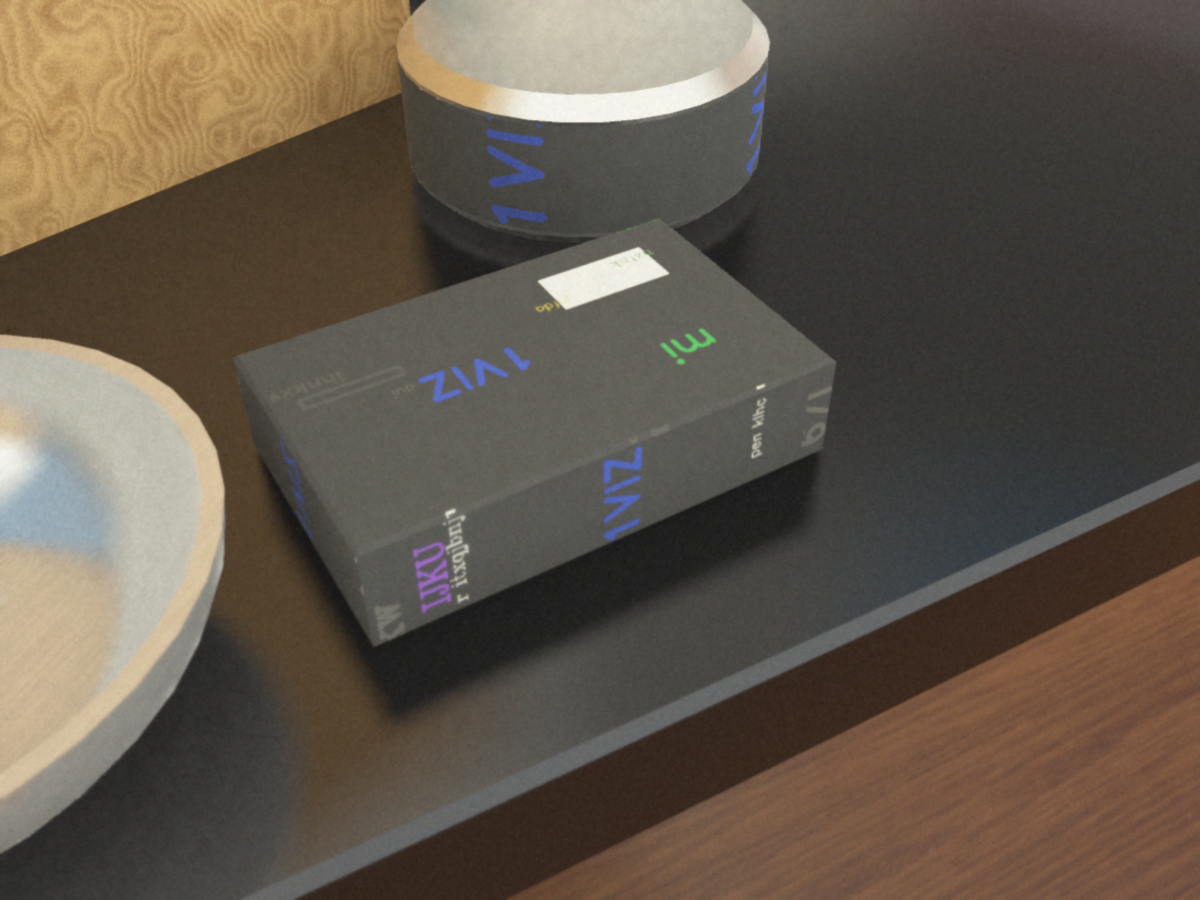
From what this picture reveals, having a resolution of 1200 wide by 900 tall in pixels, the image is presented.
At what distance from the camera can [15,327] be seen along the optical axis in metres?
0.24

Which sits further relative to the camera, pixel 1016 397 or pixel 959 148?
pixel 959 148

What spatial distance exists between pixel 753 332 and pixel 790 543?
0.121ft

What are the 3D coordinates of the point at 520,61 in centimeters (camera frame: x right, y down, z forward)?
(-1.7, -8.3, 25.7)

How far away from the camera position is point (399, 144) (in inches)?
11.91

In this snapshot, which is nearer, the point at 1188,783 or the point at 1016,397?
the point at 1016,397

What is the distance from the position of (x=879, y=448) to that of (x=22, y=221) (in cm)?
19.0

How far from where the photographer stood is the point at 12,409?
0.19m

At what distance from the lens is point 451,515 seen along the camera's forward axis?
6.88 inches

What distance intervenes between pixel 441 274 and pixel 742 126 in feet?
0.24

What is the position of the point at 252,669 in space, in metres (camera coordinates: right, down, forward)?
(-0.052, 0.033, 0.180)

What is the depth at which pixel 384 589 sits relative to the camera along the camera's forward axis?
17.6cm

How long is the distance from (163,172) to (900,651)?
20.1cm

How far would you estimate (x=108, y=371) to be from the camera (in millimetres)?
184

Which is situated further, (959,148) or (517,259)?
(959,148)

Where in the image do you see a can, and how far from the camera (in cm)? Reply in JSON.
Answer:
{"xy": [582, 110], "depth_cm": 24.5}

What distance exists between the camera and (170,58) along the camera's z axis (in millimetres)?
272

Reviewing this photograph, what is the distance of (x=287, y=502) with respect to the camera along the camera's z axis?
207 mm
